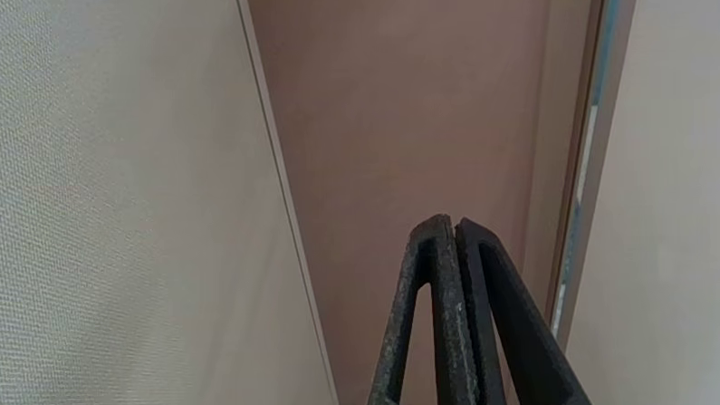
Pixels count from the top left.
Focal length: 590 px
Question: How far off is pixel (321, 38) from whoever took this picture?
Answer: 0.542 metres

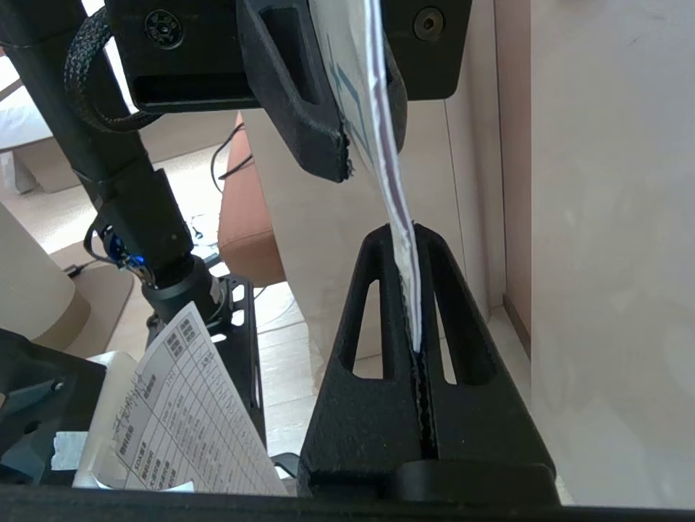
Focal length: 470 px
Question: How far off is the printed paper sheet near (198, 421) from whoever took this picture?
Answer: 0.256 metres

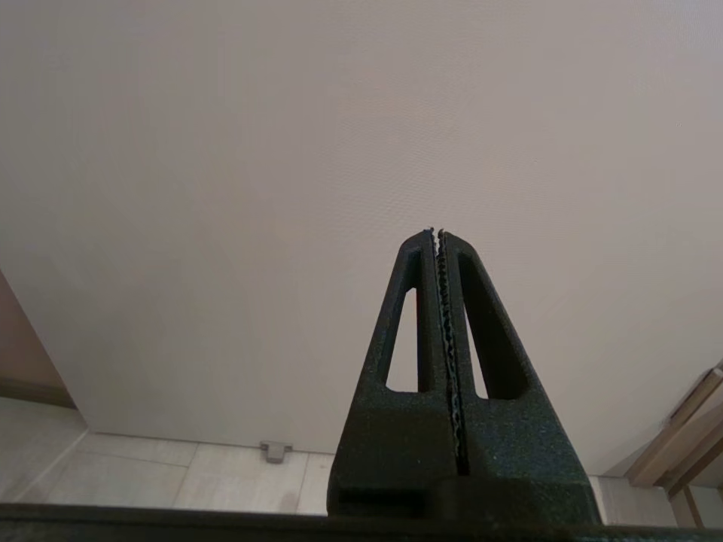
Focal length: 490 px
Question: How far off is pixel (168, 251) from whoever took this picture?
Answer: 0.565 metres

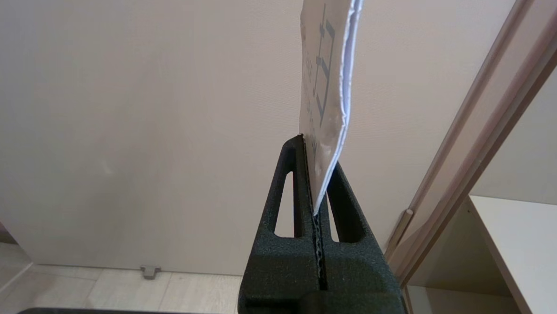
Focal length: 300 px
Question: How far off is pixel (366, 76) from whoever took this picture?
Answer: 0.444 metres

